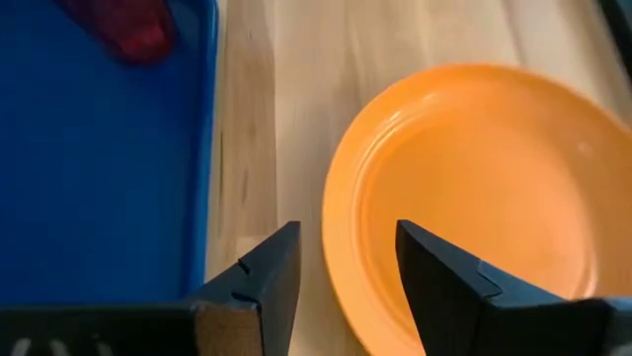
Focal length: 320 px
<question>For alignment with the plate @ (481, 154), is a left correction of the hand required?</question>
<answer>no</answer>
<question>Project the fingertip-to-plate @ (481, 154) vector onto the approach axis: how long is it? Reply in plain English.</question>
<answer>Only counting the approach direction, the plate @ (481, 154) is forward of the fingertip plane by 15.4 cm.</answer>
